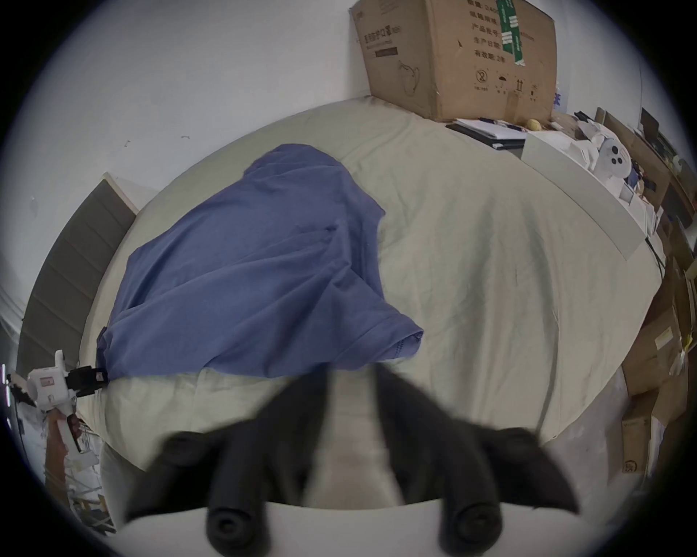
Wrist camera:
(1) what is distance of the spot at (186,393) to the camera
I need it in centimetres. Number only.
Solution: 15.9
(2) Tell me the distance from the viewpoint to the spot at (490,193). I need it in centimetres. Number only.
Solution: 22.4
(3) Which of the spot at (518,293) or the spot at (456,124) is the shorter distance from the camera?
Solution: spot at (518,293)
(4) What is the direct line distance between the spot at (186,393) and the spot at (490,193)? I need it in centimetres. Number only.
Solution: 45.0
(5) Is the spot at (197,137) more remote from the camera than the spot at (259,219)?
Solution: yes
(6) i need the depth for the spot at (432,154)
I need it in centimetres. Number only.
Solution: 29.9
(7) Find the real distance, not the image one, between the spot at (518,293) and the spot at (456,124). I need it in centimetres. Number only.
Solution: 47.2
(8) Give me the direct distance from the spot at (197,137) to the spot at (432,154). I need it in centimetres. Number only.
Solution: 110.3
